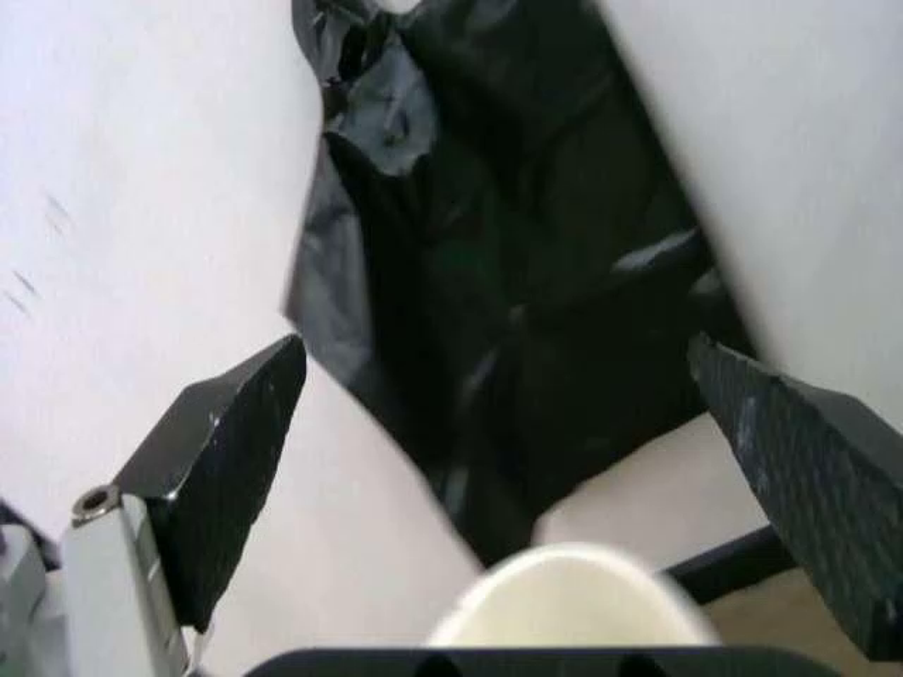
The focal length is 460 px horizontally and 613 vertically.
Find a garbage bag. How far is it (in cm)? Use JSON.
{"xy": [505, 282], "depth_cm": 35.1}
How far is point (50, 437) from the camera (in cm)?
60.6
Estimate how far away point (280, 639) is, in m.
0.71
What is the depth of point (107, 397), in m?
0.56
